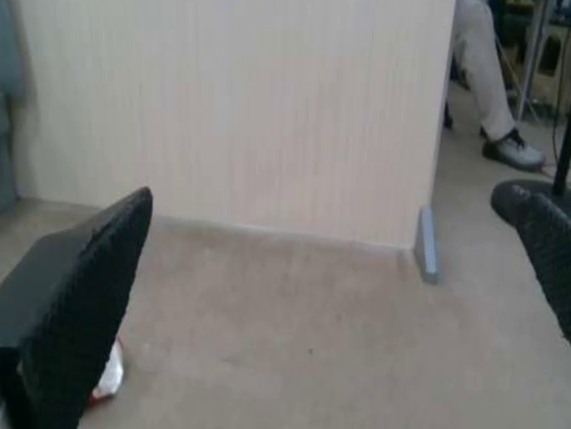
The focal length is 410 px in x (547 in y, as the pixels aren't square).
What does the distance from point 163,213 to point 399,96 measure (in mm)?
730

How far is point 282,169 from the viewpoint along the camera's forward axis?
3.767 feet

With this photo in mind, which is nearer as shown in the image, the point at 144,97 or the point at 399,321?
the point at 399,321

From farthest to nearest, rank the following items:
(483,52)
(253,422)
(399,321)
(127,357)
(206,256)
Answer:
1. (483,52)
2. (206,256)
3. (399,321)
4. (127,357)
5. (253,422)

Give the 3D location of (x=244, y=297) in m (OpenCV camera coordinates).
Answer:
(-0.097, 0.148, 0.967)

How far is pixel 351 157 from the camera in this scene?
111.1cm

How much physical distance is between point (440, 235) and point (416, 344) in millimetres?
457

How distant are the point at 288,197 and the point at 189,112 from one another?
1.079 feet

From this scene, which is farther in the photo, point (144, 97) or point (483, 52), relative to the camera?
point (483, 52)

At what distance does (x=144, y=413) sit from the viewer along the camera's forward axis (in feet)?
2.322

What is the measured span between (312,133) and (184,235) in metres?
0.423

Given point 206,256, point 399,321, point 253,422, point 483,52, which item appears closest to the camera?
point 253,422

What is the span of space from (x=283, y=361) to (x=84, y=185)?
0.792 meters

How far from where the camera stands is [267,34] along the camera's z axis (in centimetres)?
103.5

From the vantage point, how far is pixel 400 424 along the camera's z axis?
2.324 feet

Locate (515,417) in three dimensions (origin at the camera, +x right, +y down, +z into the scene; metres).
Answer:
(0.408, 0.270, 0.712)

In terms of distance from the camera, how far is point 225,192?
1193mm

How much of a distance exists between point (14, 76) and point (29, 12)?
0.442ft

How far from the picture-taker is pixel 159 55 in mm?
1084

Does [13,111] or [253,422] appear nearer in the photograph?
[253,422]

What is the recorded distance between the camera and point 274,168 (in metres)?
1.149

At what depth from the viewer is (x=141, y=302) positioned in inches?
36.76

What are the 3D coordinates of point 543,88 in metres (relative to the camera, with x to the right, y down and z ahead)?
(1.931, -0.704, 2.940)
